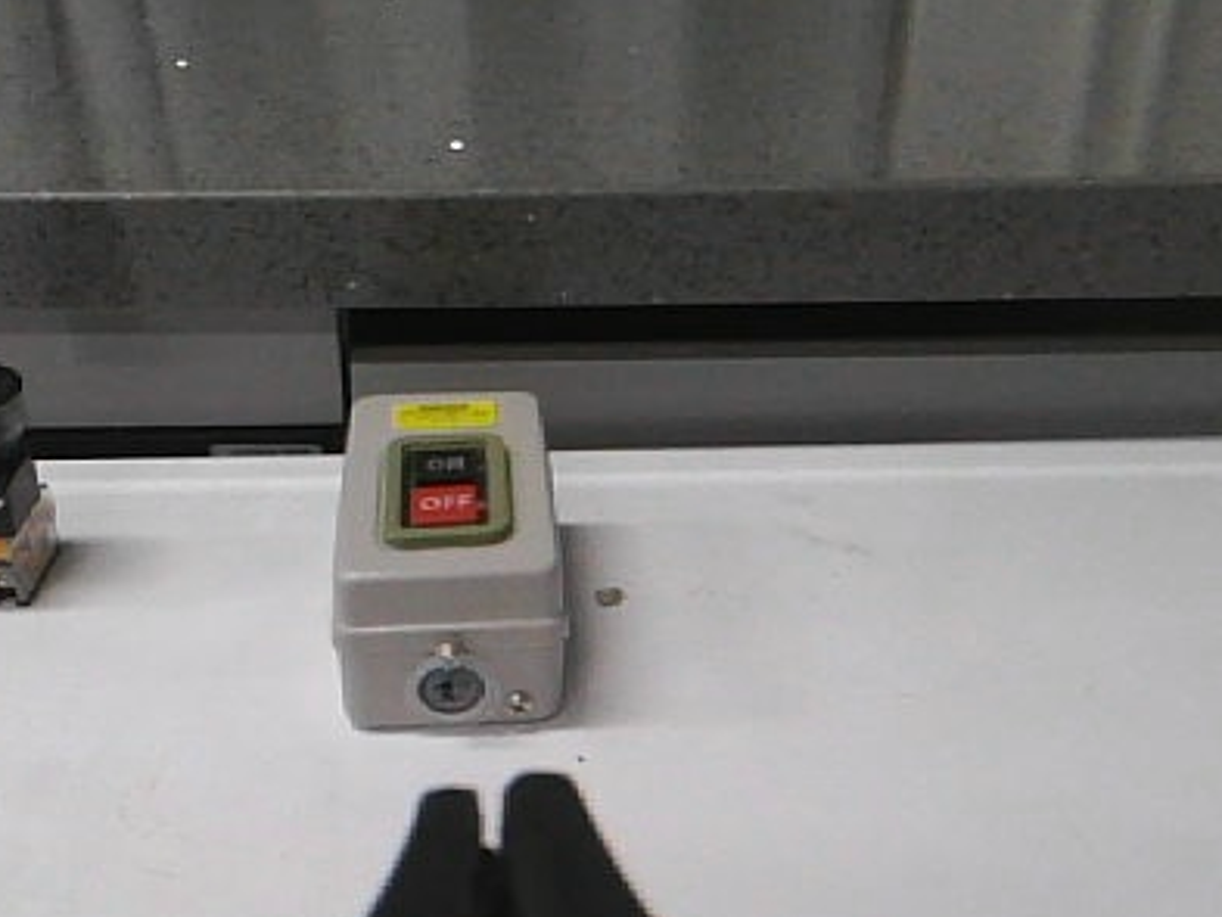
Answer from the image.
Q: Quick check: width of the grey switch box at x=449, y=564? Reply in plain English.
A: Best guess: 2.2 inches.
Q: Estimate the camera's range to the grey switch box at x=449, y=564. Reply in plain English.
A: The depth is 14.8 inches.
